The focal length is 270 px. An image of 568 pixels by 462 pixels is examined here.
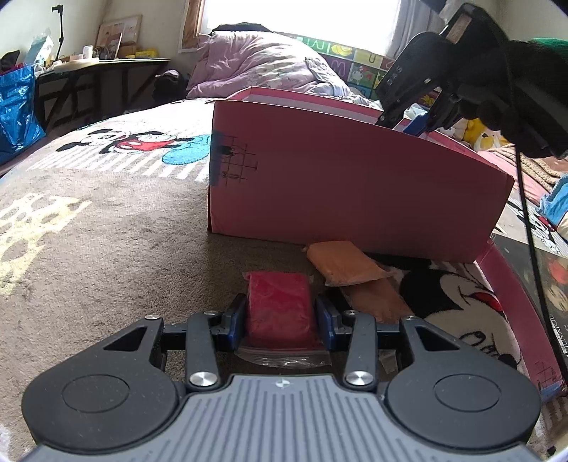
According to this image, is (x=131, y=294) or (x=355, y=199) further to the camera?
(x=355, y=199)

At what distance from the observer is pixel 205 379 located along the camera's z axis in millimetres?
60

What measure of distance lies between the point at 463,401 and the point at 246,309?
0.333 feet

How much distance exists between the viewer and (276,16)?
126.8 cm

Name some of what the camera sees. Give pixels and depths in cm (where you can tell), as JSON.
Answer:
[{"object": "pink box lid", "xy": [515, 313]}, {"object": "red clay bag", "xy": [279, 306], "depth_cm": 12.9}, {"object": "Mickey Mouse carpet", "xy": [107, 220], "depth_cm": 19.8}, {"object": "blue bag", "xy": [18, 107]}, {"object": "desk", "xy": [89, 68], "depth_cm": 70.9}, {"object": "dark book", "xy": [554, 284]}]

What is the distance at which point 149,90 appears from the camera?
1.458 meters

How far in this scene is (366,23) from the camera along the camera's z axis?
1.236m

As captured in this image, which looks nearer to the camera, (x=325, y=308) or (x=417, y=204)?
(x=325, y=308)

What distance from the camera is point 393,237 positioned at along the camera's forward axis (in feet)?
0.704

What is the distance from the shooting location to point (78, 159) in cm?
30.4

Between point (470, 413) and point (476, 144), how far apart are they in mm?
1814

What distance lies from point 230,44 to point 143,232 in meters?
1.224

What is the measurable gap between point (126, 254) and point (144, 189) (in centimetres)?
10.8

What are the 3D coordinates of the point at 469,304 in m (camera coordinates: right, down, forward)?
(0.163, 0.059, 0.183)

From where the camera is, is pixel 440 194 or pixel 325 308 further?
pixel 440 194

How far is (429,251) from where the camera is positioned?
8.81 inches

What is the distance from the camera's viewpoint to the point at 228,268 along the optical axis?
0.589 feet

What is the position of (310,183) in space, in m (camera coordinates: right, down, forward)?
(0.020, -0.038, 0.187)
